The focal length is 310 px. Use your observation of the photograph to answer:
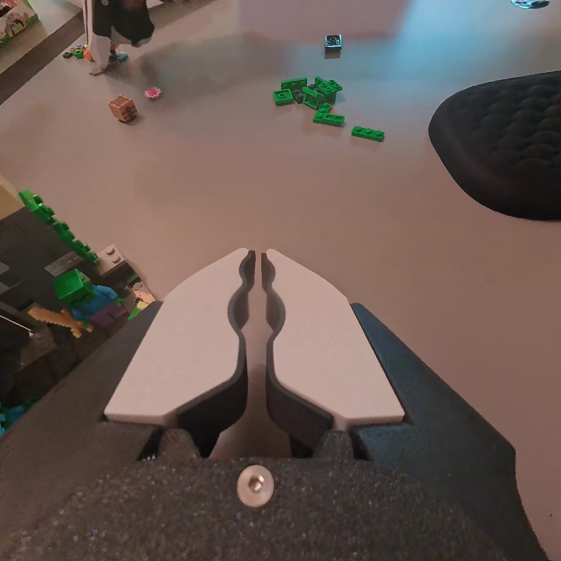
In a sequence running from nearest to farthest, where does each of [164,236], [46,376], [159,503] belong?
[159,503] < [46,376] < [164,236]

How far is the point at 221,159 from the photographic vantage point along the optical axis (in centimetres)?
24.1

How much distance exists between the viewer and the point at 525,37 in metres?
0.306

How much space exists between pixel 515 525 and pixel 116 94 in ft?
1.279

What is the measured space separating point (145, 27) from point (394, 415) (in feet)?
1.239

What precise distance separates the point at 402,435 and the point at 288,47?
1.254 ft

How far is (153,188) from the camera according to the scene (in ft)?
0.748

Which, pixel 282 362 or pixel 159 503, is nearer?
pixel 159 503

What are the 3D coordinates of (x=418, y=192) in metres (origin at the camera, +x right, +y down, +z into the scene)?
(0.094, -0.061, 0.215)

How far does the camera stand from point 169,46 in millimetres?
338

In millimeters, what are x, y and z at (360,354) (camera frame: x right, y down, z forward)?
(20, 19, 80)

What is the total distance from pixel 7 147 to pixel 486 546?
385mm

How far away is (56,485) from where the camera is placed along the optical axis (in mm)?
50

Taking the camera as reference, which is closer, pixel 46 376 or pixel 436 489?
pixel 436 489

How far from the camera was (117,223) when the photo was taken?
21.2 cm

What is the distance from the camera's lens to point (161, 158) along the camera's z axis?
244 mm

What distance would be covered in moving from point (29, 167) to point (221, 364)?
0.289 meters

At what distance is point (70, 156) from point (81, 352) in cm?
18.8

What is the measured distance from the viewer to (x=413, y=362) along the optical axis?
0.079 meters

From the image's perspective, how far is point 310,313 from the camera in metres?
0.092

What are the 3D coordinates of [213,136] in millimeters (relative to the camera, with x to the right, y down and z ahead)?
(-58, -123, 256)

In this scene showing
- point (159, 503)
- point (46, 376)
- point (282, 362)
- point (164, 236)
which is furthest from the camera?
point (164, 236)

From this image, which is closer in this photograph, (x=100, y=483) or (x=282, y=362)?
(x=100, y=483)
